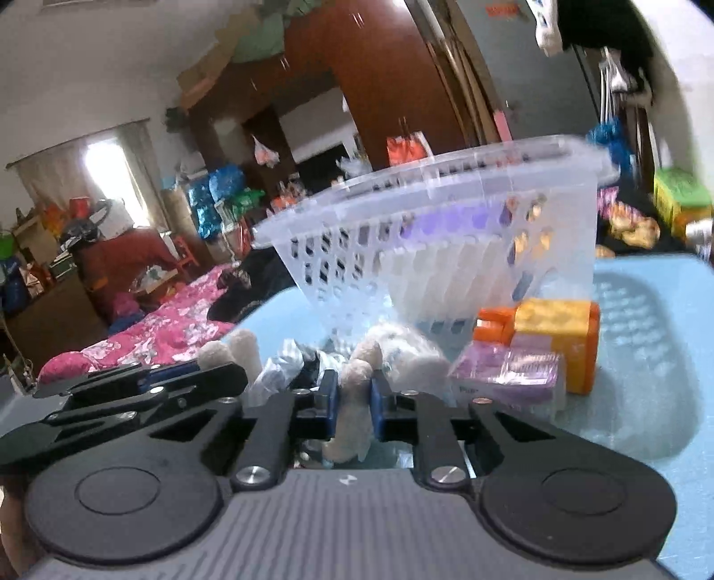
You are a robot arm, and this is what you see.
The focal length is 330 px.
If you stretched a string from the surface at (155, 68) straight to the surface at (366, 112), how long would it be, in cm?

It's about 289.2 cm.

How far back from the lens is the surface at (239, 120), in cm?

286.3 cm from the camera.

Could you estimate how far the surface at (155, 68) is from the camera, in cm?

About 277.7 cm from the camera.

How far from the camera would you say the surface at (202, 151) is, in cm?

Its depth is about 329.3 cm.

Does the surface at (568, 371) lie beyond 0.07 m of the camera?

Yes.

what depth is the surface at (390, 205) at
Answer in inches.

Depth: 7.7 in.

